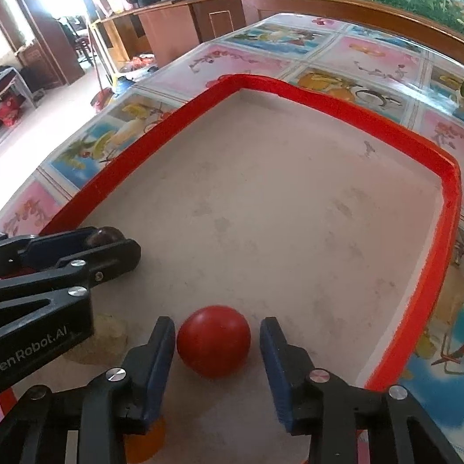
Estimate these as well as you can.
- How much jaw opening does the red fruit at 215,336 require? Tell me briefly.
- roughly 3.1 centimetres
